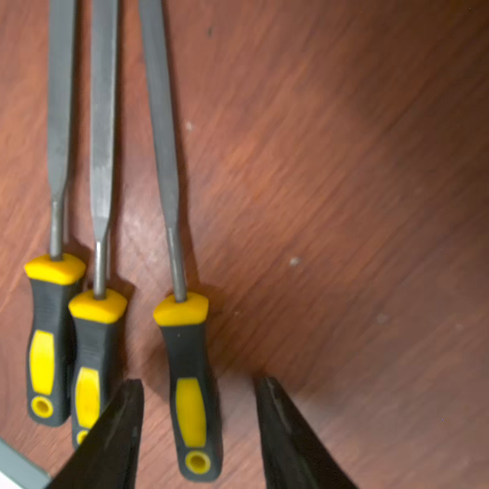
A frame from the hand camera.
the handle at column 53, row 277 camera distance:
0.086 m
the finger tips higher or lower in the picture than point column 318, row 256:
Lower
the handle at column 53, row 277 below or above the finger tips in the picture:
Above
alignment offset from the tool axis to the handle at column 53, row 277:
Left 0.048 m / up 0.040 m
